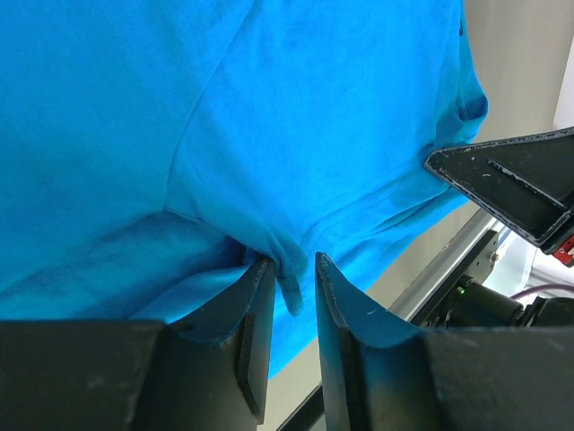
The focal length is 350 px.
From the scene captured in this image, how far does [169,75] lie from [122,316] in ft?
0.30

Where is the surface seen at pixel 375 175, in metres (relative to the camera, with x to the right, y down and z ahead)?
(0.049, -0.023, 0.203)

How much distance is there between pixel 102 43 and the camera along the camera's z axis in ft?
0.32

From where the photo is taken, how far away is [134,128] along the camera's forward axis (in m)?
0.11

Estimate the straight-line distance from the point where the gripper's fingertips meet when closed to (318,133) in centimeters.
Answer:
6.0

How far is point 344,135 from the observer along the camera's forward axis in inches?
6.86

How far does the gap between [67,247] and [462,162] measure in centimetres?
21.0

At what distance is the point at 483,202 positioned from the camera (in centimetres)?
20.7

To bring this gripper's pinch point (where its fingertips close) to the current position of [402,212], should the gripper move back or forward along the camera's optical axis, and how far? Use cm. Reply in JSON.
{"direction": "forward", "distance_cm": 8.5}

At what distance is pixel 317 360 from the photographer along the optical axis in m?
0.26

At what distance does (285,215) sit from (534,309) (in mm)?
299

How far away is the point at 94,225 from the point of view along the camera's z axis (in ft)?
0.37

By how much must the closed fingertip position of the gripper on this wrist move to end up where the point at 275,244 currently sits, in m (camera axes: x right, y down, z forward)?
(-0.008, -0.006, 0.010)

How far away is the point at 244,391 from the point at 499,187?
199 mm

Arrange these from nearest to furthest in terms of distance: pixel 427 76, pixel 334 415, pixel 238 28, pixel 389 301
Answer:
1. pixel 334 415
2. pixel 238 28
3. pixel 427 76
4. pixel 389 301

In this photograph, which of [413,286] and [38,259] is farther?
[413,286]

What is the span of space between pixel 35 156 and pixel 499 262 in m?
0.54

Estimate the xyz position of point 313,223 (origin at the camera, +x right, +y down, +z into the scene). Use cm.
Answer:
(1.1, 0.4, 18.2)

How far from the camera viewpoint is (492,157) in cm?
20.7

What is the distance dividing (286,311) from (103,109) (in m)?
0.13

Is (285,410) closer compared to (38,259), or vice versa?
(38,259)

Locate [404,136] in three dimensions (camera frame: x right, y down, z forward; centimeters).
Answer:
(6.7, -4.7, 20.8)

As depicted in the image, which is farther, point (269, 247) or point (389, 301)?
point (389, 301)

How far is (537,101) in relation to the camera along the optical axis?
377mm

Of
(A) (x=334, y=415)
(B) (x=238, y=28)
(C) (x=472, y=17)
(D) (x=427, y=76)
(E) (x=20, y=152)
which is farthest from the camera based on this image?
(C) (x=472, y=17)

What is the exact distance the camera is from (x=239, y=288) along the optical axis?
102 mm

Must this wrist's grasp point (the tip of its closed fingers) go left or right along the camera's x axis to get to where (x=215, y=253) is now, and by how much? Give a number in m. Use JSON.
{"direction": "left", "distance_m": 0.034}
